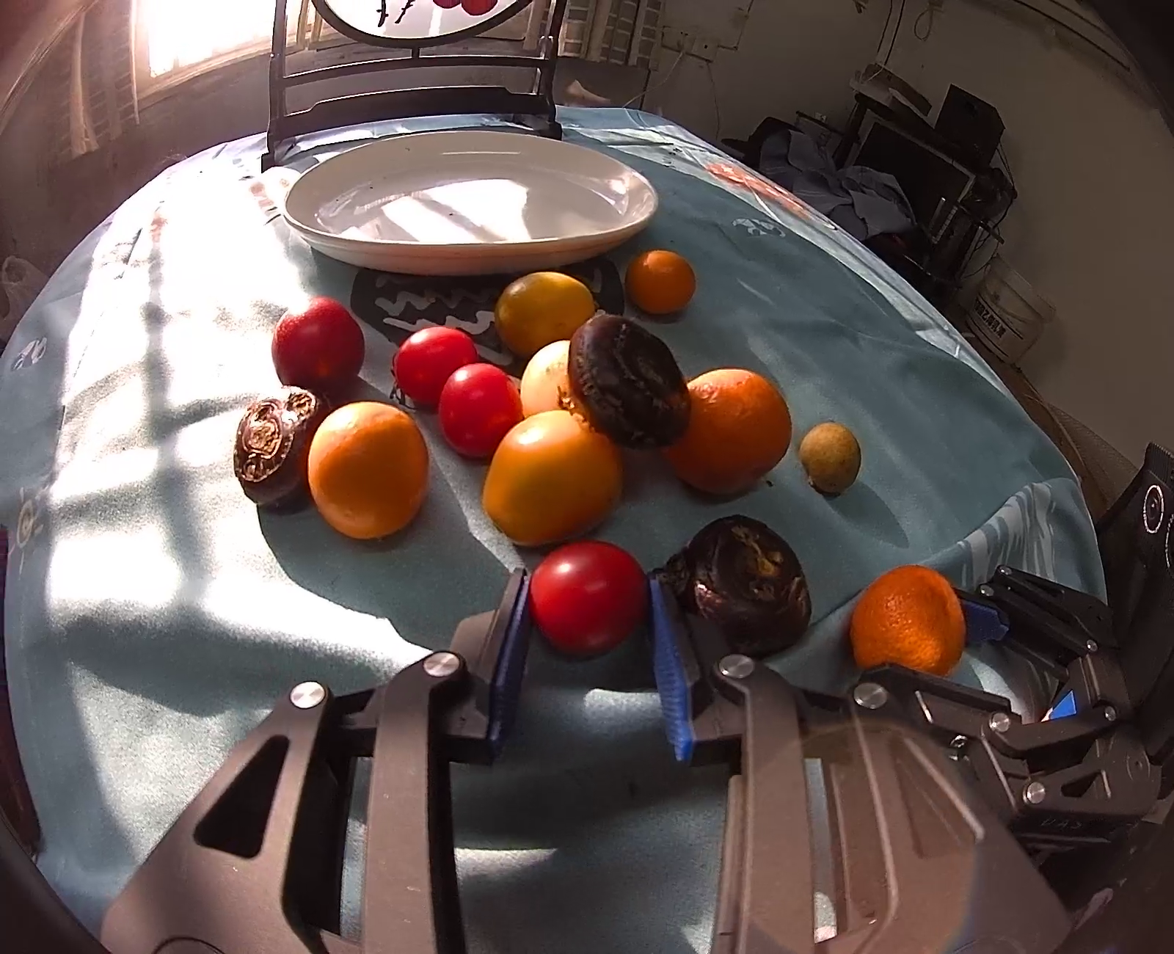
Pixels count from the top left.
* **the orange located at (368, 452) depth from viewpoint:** 11.1 centimetres
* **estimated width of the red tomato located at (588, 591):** 2.9 centimetres
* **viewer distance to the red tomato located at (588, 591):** 10.5 centimetres
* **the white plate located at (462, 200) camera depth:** 27.6 centimetres
